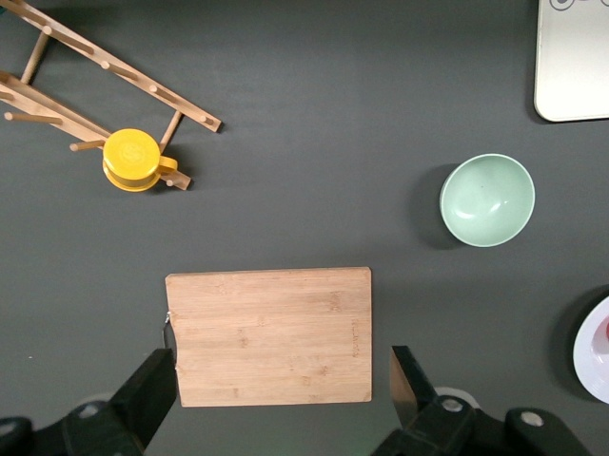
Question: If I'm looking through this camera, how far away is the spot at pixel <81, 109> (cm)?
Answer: Somewhere near 55.6 centimeters.

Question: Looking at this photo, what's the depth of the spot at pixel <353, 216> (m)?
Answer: The depth is 0.585 meters.

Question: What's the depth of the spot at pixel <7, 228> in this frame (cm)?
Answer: The spot at pixel <7, 228> sits about 59.1 centimeters away.

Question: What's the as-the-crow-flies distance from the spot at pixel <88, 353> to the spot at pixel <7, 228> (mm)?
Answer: I'd say 246 millimeters.

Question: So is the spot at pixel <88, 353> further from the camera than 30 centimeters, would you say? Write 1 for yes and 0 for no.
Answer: 1

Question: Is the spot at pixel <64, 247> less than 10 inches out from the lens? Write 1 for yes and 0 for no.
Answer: 0

